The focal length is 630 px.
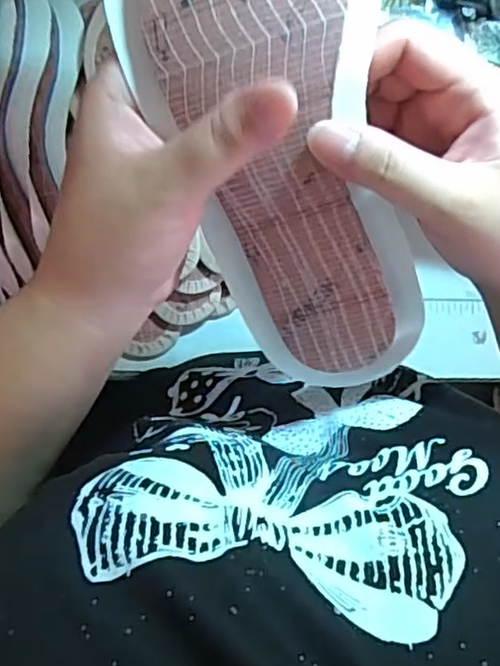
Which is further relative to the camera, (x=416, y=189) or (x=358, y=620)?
(x=416, y=189)

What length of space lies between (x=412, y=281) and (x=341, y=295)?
3.2 centimetres

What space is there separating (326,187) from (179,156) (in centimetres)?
6.0

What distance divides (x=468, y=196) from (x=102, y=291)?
0.142 m

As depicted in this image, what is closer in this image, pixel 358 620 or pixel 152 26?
pixel 358 620

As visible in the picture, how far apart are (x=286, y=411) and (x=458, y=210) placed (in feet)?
0.480

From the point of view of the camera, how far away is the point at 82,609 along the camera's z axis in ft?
0.619

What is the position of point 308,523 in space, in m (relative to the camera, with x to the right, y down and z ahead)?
(0.020, 0.064, 0.217)

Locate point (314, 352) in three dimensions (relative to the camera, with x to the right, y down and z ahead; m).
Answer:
(0.030, 0.008, 0.285)

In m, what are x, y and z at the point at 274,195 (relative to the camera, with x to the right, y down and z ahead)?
(0.010, -0.054, 0.243)

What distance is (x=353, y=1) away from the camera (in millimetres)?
208

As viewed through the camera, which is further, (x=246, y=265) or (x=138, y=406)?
(x=138, y=406)

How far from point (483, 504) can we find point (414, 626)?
0.152 feet

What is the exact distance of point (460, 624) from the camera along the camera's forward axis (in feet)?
0.611

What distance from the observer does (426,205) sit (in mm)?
225

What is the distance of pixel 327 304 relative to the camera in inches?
10.63

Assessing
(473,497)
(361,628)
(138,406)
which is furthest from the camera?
(138,406)

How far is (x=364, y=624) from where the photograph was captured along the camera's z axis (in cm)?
18.8

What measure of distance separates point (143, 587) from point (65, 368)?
4.11 inches

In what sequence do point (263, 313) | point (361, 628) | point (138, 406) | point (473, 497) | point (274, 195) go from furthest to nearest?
point (138, 406) → point (263, 313) → point (274, 195) → point (473, 497) → point (361, 628)

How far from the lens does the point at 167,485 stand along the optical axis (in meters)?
0.219

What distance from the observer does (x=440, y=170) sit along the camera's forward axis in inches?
8.72

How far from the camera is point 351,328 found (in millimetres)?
275
